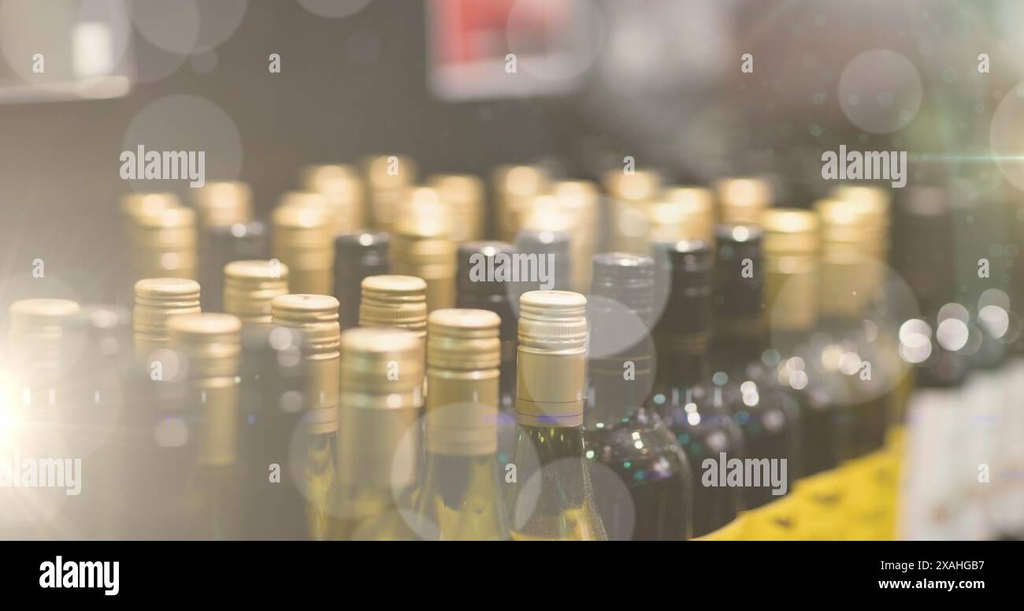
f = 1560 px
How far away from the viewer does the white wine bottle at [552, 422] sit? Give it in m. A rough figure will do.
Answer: 0.65 m
